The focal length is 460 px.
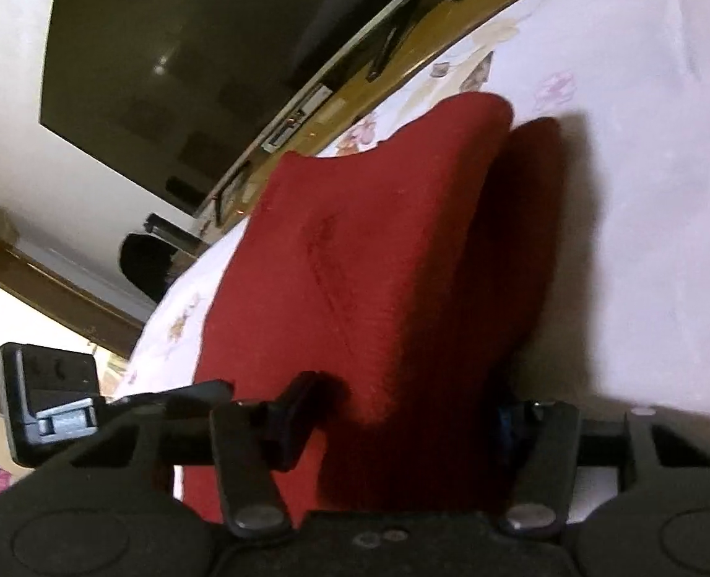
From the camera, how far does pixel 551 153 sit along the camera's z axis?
0.17 m

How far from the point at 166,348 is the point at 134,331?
10.819 feet

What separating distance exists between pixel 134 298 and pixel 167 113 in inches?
108.29

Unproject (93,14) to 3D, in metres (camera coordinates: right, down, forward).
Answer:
(-0.659, -0.653, 0.836)

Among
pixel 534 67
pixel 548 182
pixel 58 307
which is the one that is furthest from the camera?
pixel 58 307

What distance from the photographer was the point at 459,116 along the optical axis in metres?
0.15

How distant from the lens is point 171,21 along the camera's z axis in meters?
0.84

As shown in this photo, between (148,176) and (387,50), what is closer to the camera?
(387,50)

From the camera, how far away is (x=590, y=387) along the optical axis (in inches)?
4.54

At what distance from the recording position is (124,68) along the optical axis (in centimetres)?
99.4

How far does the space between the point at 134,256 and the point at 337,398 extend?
2.72 metres

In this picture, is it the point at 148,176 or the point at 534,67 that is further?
the point at 148,176

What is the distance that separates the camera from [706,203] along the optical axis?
0.10m

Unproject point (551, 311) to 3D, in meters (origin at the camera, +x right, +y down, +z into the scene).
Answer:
(0.064, 0.008, 0.140)

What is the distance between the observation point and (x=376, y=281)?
130 millimetres

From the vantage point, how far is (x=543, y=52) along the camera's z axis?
0.21 m

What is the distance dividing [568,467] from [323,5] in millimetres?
902

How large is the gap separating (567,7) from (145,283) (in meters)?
2.81

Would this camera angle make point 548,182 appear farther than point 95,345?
No

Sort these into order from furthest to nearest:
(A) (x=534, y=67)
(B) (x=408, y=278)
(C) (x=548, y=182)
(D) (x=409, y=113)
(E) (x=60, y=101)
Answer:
(E) (x=60, y=101) > (D) (x=409, y=113) > (A) (x=534, y=67) > (C) (x=548, y=182) > (B) (x=408, y=278)

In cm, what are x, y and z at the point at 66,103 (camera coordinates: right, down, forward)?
(-92.3, -56.6, 114.5)

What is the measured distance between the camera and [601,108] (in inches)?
6.22

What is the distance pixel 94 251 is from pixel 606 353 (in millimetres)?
3398
